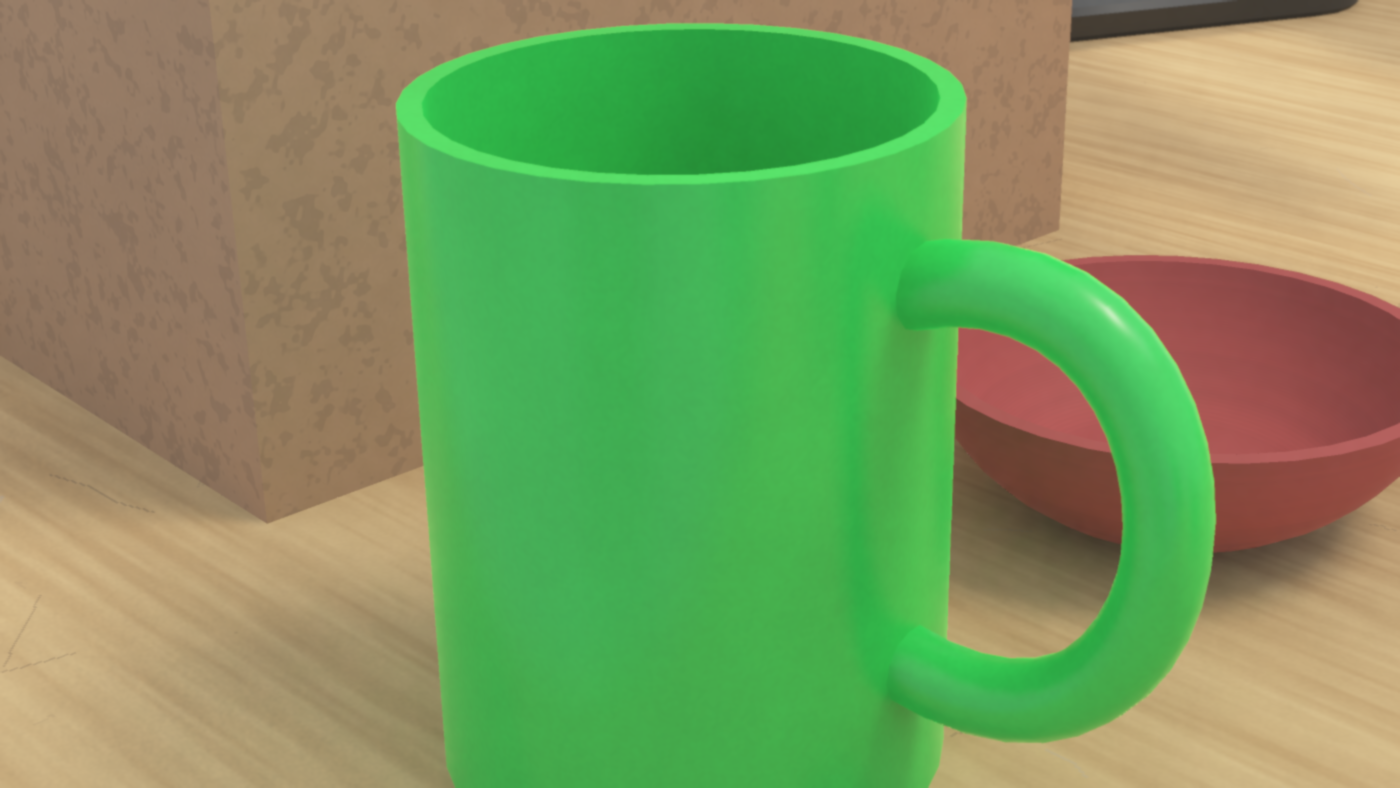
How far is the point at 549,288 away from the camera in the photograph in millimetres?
229

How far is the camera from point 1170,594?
229 millimetres

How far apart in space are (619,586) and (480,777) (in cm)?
4.1

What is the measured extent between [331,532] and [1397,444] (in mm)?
164

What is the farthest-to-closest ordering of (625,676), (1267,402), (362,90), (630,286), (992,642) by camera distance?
(1267,402) → (362,90) → (992,642) → (625,676) → (630,286)

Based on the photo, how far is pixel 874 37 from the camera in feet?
1.337

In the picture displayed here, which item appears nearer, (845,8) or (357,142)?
(357,142)

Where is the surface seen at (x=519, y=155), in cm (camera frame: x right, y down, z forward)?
(-2.3, -3.1, 27.7)

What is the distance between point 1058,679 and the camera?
242 mm

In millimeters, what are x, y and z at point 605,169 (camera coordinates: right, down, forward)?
(-13, -30, 285)

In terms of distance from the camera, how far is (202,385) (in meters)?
0.348

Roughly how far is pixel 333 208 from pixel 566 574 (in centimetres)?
11.3

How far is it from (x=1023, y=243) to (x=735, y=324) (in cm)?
24.1

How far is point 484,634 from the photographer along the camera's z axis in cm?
25.5

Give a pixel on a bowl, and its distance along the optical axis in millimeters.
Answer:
[1242, 382], 366 millimeters

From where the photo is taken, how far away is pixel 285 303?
33.4 centimetres

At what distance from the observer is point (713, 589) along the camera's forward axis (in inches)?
9.46

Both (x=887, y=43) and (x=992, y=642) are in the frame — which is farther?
(x=887, y=43)
